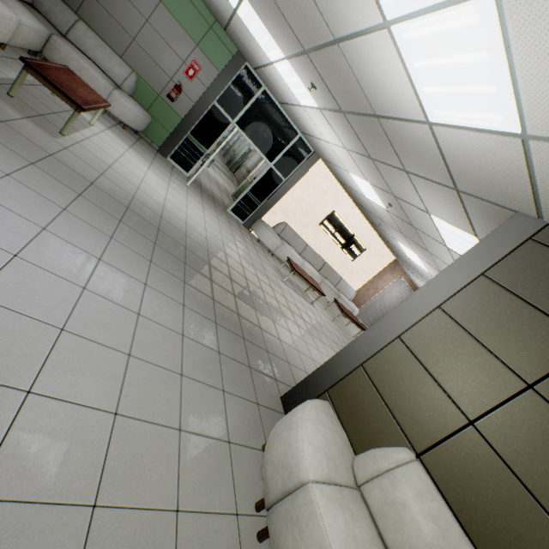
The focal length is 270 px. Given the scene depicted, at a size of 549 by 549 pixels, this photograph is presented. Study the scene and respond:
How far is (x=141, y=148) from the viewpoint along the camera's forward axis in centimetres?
657

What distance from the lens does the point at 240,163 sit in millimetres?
19297

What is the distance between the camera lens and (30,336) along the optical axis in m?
1.75

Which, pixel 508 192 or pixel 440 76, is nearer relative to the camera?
pixel 440 76

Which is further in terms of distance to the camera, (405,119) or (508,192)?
(405,119)

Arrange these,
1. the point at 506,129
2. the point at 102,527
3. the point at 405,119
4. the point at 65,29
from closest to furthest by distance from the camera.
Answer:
the point at 102,527 < the point at 506,129 < the point at 405,119 < the point at 65,29

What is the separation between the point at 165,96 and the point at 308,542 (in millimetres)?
8679

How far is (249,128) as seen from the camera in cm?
789

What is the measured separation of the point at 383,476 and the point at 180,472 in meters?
1.53

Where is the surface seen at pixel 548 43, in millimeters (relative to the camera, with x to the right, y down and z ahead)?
(1459, -1230, 1461)

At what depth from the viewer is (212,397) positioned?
258cm

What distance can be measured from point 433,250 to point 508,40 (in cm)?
516

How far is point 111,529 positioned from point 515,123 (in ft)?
11.7

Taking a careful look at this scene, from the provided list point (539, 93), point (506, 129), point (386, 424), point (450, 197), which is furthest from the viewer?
point (450, 197)

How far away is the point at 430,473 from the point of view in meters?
2.15

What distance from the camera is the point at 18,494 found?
124cm

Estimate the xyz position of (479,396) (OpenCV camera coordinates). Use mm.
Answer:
(1638, 978, 2197)

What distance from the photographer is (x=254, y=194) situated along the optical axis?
897 centimetres

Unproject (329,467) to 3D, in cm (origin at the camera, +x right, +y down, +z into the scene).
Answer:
(42, 147, 208)

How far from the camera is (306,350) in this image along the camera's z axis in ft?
17.8

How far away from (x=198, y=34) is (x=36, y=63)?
4280mm

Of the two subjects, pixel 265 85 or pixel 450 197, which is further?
pixel 265 85

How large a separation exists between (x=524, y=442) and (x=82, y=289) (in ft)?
11.6
